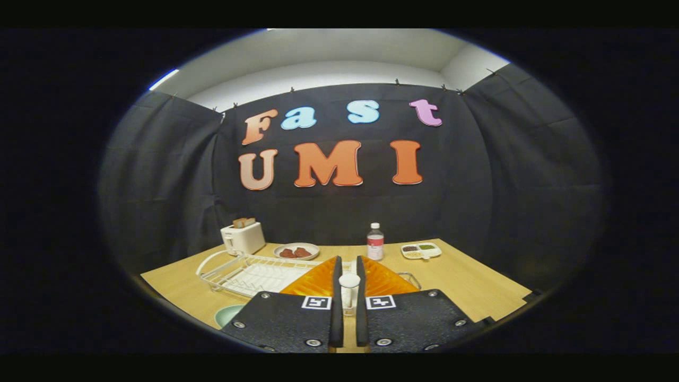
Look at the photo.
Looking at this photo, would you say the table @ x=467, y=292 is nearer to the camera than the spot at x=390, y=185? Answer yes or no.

yes

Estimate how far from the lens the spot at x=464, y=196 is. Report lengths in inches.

29.8 inches

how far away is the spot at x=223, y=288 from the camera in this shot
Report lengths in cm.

32.8 centimeters

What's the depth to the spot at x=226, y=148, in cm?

91.4 centimeters

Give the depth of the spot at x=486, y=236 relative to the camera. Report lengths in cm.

73.2 centimeters

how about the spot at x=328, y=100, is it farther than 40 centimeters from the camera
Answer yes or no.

yes

